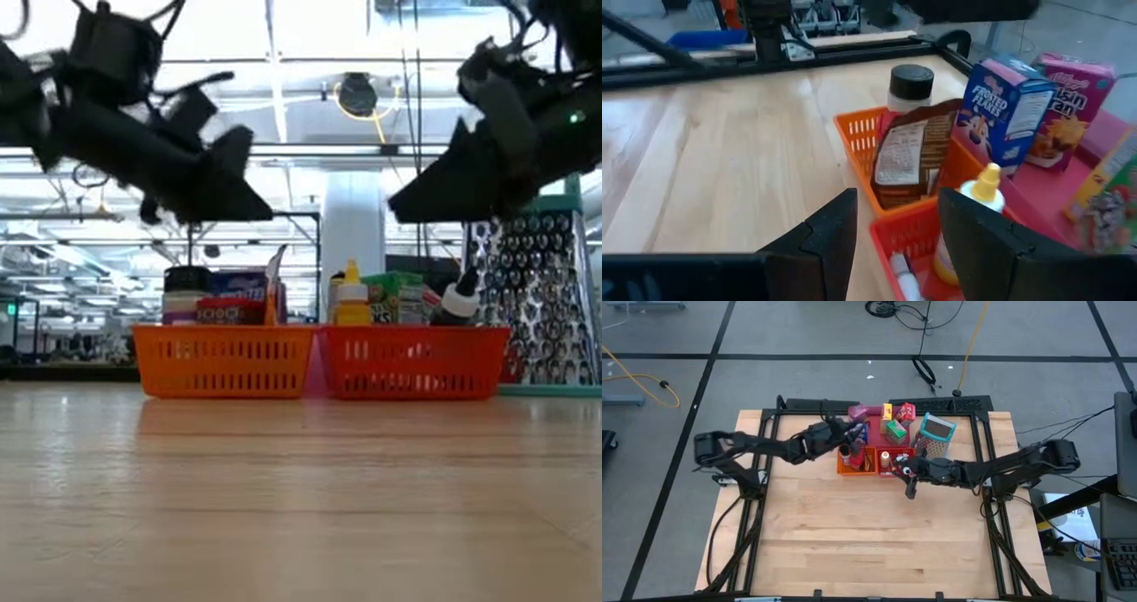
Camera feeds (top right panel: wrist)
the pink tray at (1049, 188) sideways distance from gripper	Right 19 cm.
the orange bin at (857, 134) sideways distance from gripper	Left 3 cm.
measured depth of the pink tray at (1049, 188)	31 cm.
